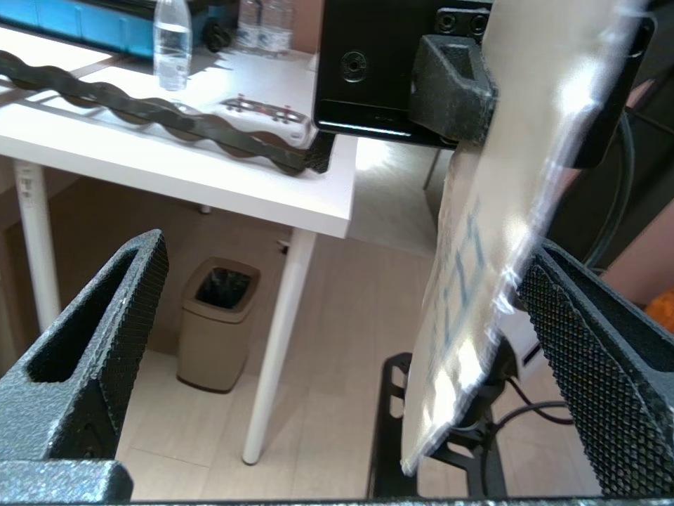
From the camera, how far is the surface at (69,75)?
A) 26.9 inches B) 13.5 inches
A)

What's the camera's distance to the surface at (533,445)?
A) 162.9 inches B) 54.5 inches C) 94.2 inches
B)

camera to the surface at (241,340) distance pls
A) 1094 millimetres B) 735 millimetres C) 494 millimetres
A)

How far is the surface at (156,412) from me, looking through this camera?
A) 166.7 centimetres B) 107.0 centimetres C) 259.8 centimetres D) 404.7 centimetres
B)

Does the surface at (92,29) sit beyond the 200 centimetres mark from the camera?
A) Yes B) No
B)

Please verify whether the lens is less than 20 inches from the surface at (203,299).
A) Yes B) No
B)

